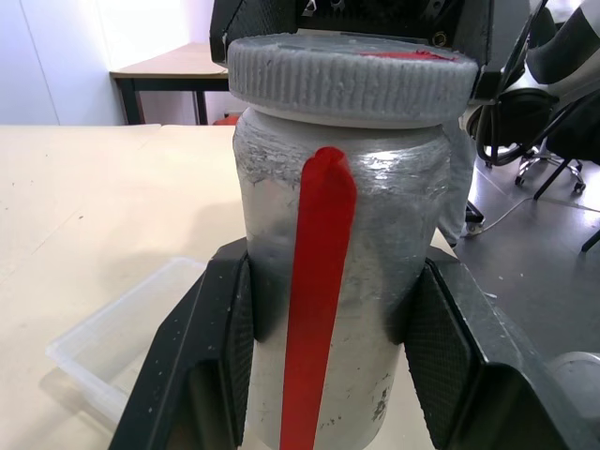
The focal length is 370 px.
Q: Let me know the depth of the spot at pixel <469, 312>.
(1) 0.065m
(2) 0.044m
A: 1
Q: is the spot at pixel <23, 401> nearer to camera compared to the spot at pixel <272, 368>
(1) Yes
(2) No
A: 2
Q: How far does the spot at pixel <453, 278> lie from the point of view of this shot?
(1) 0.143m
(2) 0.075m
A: 2
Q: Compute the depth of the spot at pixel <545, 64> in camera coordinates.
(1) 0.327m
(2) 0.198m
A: 1
